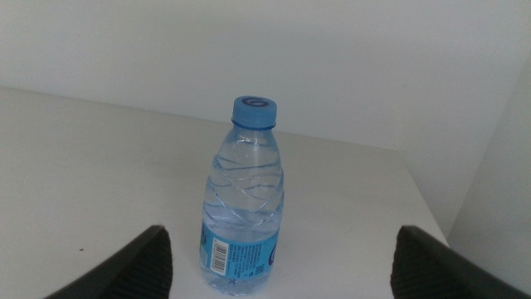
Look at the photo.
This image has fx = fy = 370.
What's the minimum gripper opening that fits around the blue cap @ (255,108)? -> About 0.031 meters, judging by the image.
